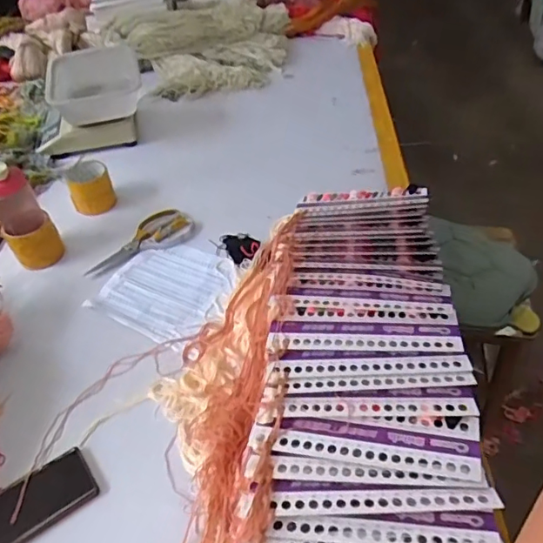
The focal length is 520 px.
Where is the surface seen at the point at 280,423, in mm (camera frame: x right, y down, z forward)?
(10, 173, 598)

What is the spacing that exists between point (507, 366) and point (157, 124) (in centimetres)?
116.9

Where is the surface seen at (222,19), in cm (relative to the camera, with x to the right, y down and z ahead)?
(-16.9, -86.4, 179.9)

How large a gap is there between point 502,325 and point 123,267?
2.554ft

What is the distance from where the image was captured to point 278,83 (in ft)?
4.91

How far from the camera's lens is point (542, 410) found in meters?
1.40

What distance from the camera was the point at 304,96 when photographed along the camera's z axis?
1.46m

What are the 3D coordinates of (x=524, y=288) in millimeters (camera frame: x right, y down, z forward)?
(550, 37, 1141)

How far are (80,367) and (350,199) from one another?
578mm

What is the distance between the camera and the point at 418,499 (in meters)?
0.51

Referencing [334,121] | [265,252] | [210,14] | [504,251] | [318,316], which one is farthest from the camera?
[210,14]

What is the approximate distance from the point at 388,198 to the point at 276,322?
406mm

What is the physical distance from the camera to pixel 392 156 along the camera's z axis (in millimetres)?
1157

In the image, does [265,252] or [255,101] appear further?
[255,101]

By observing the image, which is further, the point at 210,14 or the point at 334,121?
the point at 210,14

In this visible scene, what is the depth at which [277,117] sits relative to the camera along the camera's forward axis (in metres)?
1.42

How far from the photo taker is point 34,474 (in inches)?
26.25

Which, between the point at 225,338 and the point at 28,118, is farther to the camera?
the point at 28,118

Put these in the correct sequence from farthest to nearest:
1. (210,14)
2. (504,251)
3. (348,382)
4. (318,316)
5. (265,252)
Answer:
(210,14), (504,251), (265,252), (318,316), (348,382)

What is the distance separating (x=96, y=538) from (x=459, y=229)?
103.7cm

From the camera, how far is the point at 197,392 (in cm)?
73.8

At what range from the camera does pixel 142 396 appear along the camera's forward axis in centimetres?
74.5

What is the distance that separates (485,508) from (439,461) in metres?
0.06
